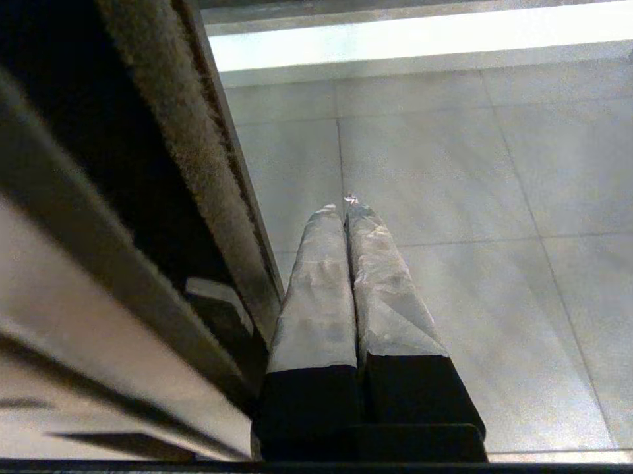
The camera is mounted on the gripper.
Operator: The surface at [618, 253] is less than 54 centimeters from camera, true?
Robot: no
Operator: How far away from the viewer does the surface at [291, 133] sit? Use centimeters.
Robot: Its depth is about 158.0 centimeters.
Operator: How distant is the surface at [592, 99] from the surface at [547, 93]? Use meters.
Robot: Close to 0.152 meters.
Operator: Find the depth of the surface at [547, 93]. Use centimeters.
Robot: 160.1 centimeters.
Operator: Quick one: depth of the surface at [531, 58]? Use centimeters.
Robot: I'd say 168.8 centimeters.
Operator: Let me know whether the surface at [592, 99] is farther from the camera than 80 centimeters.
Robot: yes
